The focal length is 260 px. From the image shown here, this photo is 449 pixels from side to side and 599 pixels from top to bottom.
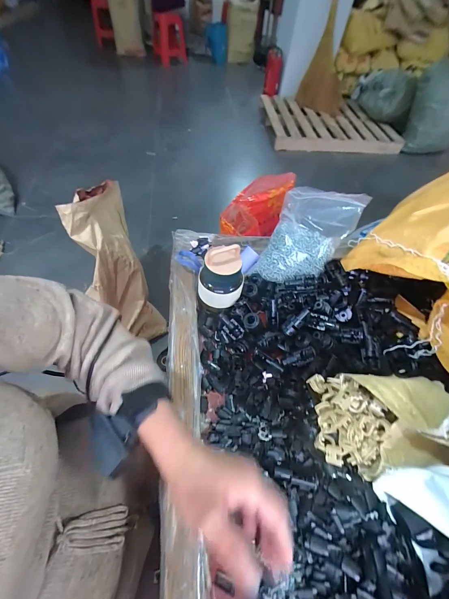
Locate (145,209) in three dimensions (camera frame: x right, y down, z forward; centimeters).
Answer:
(-51.3, -58.1, 167.5)

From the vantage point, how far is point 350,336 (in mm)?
432

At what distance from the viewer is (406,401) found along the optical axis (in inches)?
12.92

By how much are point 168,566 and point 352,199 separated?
1.897 ft

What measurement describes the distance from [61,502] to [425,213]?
631mm

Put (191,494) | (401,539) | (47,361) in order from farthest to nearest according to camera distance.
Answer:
(401,539)
(47,361)
(191,494)

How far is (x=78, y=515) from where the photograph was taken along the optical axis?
0.278m

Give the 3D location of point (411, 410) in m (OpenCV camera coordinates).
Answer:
(0.229, 0.136, 0.318)

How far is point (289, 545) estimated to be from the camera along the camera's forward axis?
0.211 meters

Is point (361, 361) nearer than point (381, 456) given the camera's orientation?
No

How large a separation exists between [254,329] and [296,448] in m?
0.182

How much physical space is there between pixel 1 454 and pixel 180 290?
0.331 metres

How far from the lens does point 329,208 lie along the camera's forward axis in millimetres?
475

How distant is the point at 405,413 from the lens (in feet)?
1.036

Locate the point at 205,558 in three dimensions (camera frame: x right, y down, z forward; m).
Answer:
(-0.021, 0.286, 0.286)

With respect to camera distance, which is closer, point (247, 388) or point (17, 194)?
point (247, 388)

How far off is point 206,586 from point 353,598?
0.500 feet

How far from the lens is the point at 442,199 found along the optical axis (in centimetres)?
41.8

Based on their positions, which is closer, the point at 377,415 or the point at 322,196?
the point at 377,415

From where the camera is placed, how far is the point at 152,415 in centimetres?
25.0

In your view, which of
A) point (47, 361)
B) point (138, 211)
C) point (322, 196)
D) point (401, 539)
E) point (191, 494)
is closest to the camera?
point (191, 494)

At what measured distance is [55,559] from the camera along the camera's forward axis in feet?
0.813

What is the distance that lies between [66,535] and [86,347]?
0.187 m
